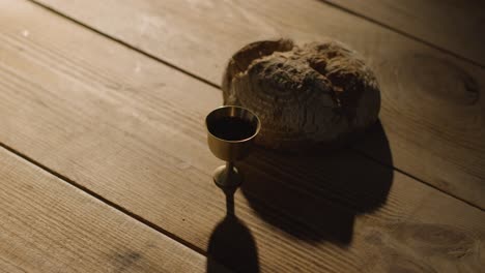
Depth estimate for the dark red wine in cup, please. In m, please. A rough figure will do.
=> 1.2 m
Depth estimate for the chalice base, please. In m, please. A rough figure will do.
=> 1.2 m
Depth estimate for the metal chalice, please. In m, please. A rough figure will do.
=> 1.2 m
